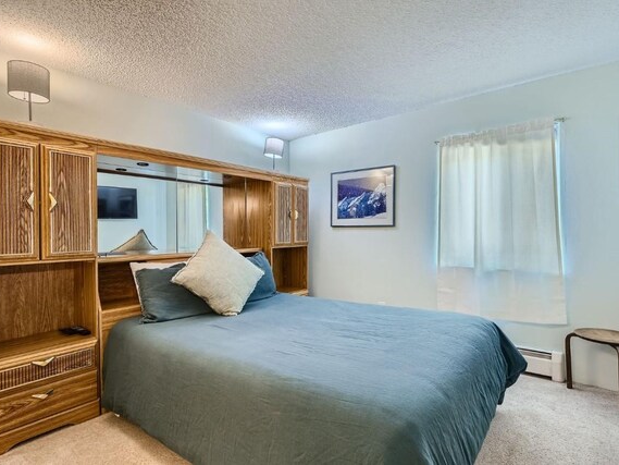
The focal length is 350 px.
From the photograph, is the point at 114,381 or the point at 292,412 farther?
the point at 114,381

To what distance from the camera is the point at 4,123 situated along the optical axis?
1876 mm

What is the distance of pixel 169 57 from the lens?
2.39m

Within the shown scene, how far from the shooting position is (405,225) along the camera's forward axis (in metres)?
3.73

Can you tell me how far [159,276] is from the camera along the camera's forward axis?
251cm

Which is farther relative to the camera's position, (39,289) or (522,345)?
(522,345)

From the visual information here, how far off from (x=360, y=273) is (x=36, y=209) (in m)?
3.06

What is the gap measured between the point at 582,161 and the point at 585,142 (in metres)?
0.15

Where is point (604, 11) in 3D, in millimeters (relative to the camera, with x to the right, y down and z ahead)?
(1680, -1261, 2041)

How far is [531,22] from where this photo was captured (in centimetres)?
213

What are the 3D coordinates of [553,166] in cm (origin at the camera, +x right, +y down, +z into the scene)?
(198, -54, 289)

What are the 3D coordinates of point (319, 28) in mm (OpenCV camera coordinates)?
(57, -1246, 2123)

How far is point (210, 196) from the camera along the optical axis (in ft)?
11.4

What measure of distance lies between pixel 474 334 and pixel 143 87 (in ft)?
10.2

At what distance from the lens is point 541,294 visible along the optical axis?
2.97 meters

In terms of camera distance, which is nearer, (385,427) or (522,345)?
(385,427)

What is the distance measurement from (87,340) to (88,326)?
0.18 meters

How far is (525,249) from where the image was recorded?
3.01 m

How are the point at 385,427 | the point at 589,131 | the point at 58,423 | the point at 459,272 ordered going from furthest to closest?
the point at 459,272 → the point at 589,131 → the point at 58,423 → the point at 385,427

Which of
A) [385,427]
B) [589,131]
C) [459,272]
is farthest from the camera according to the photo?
[459,272]

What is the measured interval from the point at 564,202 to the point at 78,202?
3643 mm

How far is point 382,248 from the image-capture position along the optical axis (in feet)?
12.7

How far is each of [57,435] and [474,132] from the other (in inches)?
156
